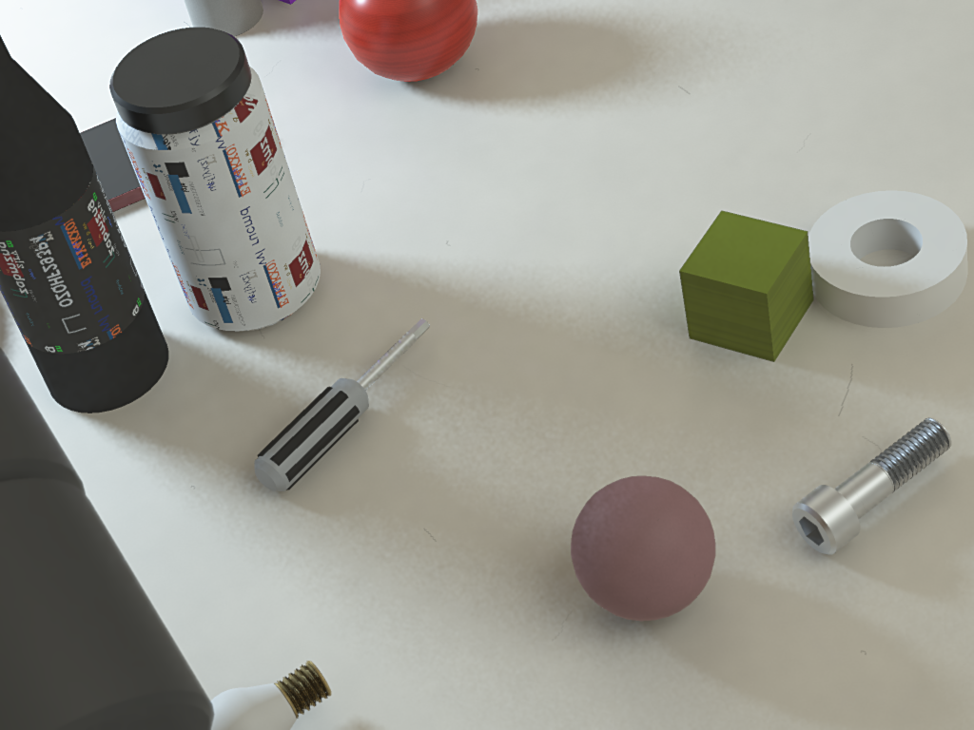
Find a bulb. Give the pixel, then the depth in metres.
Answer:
[270,701], 0.754 metres

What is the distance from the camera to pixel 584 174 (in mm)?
983

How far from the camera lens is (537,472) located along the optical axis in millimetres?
848

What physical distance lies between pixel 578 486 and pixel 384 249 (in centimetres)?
19.2

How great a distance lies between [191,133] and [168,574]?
0.192 meters

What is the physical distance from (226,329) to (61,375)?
0.267 feet

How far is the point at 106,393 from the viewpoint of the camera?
0.916 m

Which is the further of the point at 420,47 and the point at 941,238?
the point at 420,47

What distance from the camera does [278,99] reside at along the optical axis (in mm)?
1074

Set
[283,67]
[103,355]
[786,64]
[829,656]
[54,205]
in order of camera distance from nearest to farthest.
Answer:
[829,656], [54,205], [103,355], [786,64], [283,67]

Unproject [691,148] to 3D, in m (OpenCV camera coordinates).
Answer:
(0.102, -0.108, 0.982)

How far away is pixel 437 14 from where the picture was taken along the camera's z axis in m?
1.017

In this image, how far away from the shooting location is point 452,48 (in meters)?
1.032

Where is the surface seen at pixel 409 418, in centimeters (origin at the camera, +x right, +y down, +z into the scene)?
(-3.5, 2.4, 88.5)

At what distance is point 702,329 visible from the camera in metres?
0.879

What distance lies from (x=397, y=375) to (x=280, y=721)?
205 mm

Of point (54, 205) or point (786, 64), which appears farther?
point (786, 64)

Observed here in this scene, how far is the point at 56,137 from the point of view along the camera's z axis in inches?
32.83
